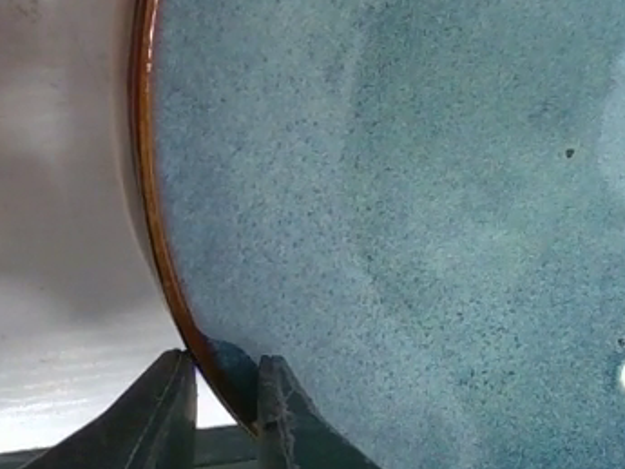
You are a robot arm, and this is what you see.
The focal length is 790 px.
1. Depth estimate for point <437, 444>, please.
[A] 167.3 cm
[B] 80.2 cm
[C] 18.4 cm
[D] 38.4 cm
C
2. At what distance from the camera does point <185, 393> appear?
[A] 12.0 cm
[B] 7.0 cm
A
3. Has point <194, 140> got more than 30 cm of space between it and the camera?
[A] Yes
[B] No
B
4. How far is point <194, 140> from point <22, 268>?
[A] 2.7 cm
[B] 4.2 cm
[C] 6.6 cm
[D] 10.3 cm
C
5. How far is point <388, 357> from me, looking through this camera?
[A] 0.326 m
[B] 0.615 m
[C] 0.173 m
C
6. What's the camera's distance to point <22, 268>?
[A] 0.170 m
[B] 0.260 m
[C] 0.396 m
A
